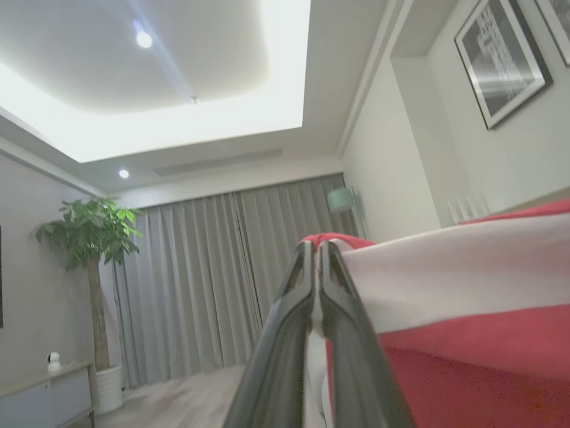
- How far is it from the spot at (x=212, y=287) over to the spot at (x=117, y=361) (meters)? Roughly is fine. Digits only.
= 1.2
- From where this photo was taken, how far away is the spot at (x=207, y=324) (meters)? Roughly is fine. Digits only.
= 3.4
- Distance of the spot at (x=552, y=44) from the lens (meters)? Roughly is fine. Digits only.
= 1.0
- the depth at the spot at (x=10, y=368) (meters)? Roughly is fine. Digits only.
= 2.0
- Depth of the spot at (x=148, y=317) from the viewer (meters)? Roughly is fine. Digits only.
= 3.4
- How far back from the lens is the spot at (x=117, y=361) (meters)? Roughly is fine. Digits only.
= 3.1
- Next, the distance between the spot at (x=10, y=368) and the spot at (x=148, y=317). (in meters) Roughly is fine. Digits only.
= 1.4
